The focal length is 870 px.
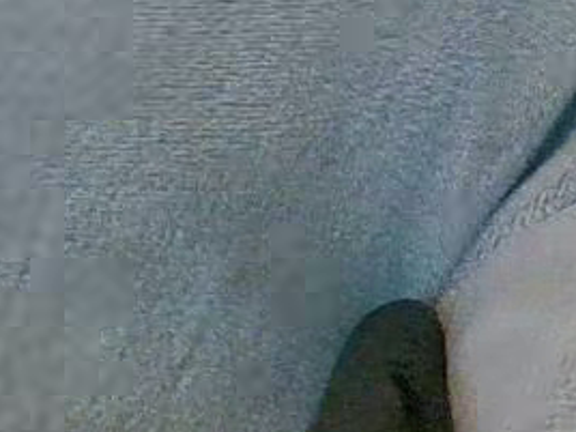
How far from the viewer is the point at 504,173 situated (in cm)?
9.6

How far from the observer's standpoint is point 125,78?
0.278ft

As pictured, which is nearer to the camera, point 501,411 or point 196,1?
point 501,411

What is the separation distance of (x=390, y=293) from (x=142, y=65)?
34mm

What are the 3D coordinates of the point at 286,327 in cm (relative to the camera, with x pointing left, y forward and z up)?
(0.0, 8.7, -1.1)

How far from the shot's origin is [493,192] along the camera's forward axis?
9.6cm

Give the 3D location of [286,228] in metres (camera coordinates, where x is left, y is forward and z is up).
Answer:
(0.000, 0.090, -0.001)

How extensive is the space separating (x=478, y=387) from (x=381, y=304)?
0.021m

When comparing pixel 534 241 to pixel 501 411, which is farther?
pixel 534 241

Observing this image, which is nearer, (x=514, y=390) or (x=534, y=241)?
(x=514, y=390)

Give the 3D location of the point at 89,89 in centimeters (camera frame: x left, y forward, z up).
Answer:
(1.8, 8.3, 1.1)

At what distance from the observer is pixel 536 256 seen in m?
0.088

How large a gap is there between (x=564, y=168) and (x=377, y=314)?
0.094 feet

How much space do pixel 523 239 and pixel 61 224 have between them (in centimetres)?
4.6

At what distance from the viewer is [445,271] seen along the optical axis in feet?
0.306

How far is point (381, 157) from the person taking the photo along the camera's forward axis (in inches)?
3.72

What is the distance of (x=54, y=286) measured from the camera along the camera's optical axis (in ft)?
0.254

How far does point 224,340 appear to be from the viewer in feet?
0.275

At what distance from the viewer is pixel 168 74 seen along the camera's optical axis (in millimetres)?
87
